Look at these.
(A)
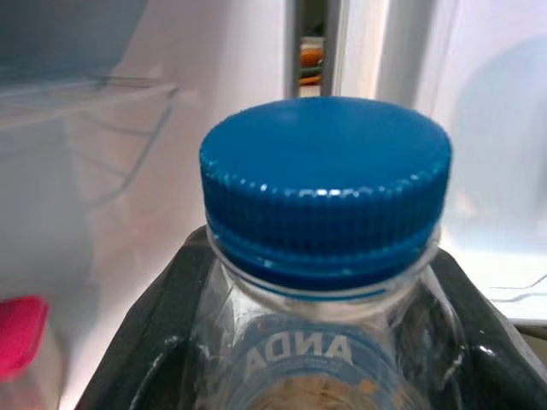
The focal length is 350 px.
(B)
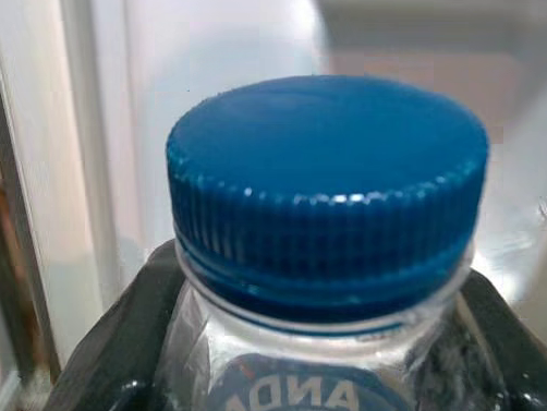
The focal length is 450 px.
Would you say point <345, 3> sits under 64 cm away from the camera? yep
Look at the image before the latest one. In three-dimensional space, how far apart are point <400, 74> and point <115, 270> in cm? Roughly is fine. Estimated: 35 cm.
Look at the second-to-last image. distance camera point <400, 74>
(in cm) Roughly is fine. About 25 cm.
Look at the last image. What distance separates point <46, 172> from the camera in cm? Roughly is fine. About 24 cm.
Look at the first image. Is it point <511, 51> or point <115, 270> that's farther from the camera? It's point <115, 270>.
